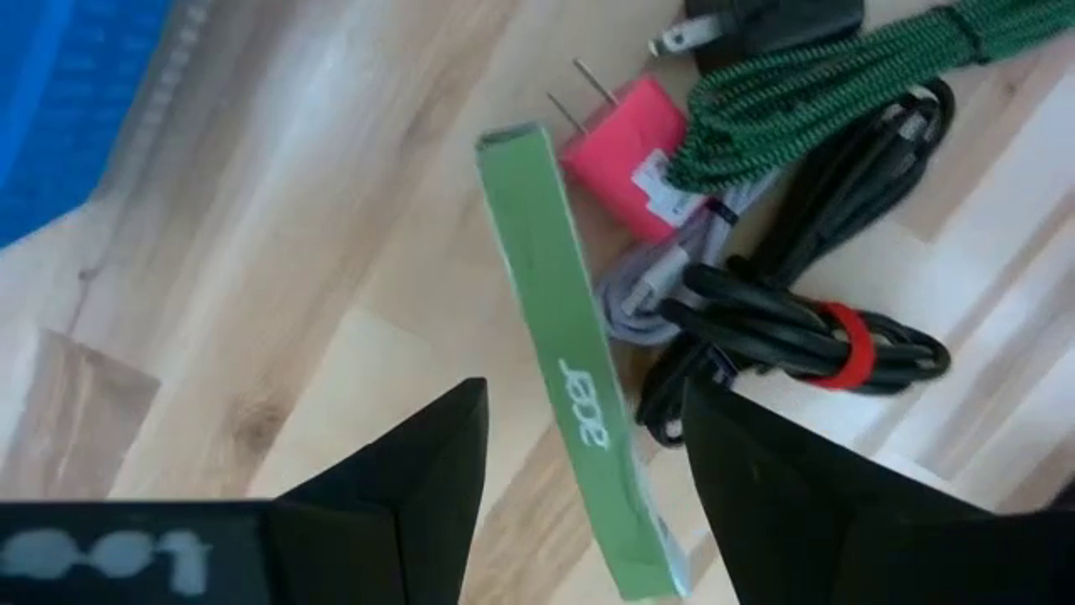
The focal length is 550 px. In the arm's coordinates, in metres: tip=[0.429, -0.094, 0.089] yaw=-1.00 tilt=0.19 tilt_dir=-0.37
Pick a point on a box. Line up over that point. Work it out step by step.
Box: at (576, 363)
Spot straight below the gripper: (583, 389)
Error right in the image ≈ -0.002 m
Error up in the image ≈ 0.006 m
Image right, in the arm's axes = (cos(yaw), sin(yaw)) = (cos(-1.00), sin(-1.00)) = (0.540, -0.841)
Image up, in the arm's axes = (-sin(yaw), cos(yaw)) = (0.841, 0.540)
Move = error right × image right + error up × image up = -0.002 × (0.540, -0.841) + 0.006 × (0.841, 0.540) = (0.004, 0.005) m
Target = tip + move = (0.429, -0.094) + (0.004, 0.005) = (0.433, -0.089) m
Distance to move = √(0.004² + 0.005²) = 0.006 m
Lined up already (within 0.02 m)? 0.006 < 0.02, so yes
